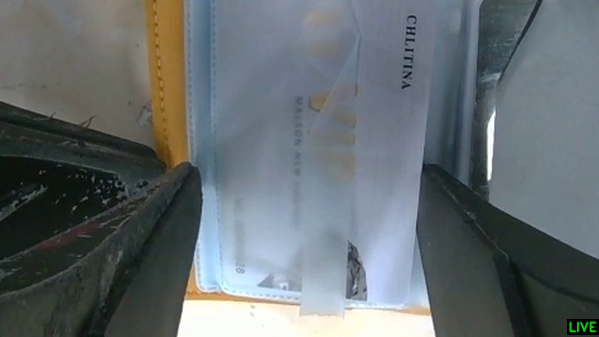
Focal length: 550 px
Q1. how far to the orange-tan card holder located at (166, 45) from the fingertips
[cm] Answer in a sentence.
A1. I'd put it at 5.2 centimeters.

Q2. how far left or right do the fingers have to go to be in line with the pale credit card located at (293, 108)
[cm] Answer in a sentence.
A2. It comes to 0.4 centimeters left.

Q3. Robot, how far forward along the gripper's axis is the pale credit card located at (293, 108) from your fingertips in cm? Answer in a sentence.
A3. That'd be 0.9 centimeters.

